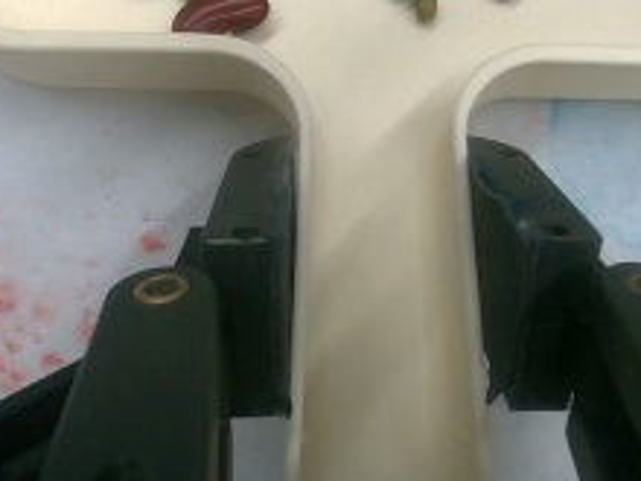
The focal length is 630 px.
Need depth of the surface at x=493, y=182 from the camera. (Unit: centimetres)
The depth is 8.3 centimetres.

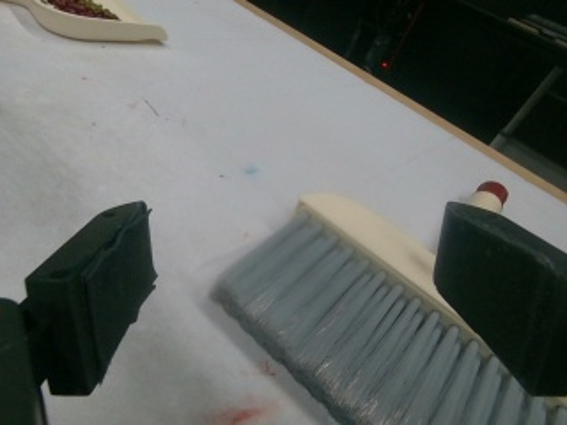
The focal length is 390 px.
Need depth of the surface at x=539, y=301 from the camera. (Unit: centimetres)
The depth is 7.1 centimetres.

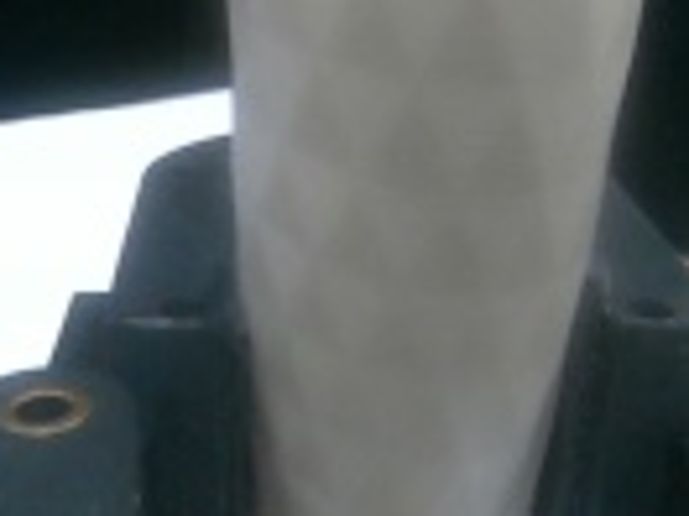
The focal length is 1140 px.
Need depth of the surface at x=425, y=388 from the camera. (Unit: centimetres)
The depth is 7.5 centimetres.

